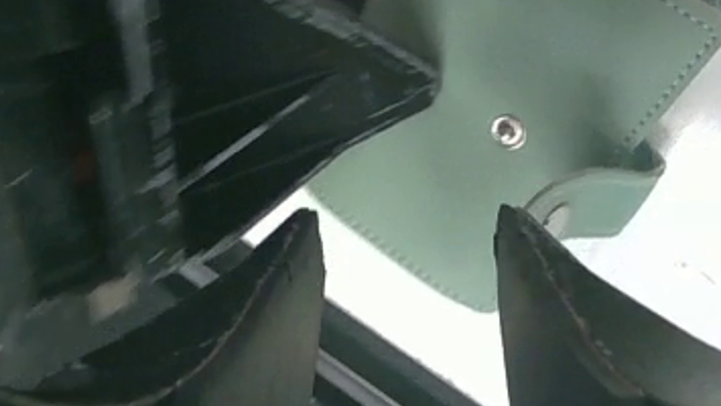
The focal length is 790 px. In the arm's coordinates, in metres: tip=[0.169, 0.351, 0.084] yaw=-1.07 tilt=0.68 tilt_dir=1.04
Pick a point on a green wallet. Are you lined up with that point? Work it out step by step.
Green wallet: at (565, 27)
Going straight down, the gripper lands at: (504, 127)
Error right in the picture ≈ 0.013 m
Error up in the picture ≈ 0.026 m
Picture right, in the arm's axes = (cos(yaw), sin(yaw)) = (cos(-1.07), sin(-1.07)) = (0.480, -0.877)
Picture up, in the arm's axes = (-sin(yaw), cos(yaw)) = (0.877, 0.480)
Move = error right × picture right + error up × picture up = 0.013 × (0.480, -0.877) + 0.026 × (0.877, 0.480) = (0.029, 0.001) m
Target = tip + move = (0.169, 0.351) + (0.029, 0.001) = (0.198, 0.352) m
Length of the move = √(0.029² + 0.001²) = 0.029 m
Lined up (within 0.02 m)? 0.029 ≥ 0.02, so no
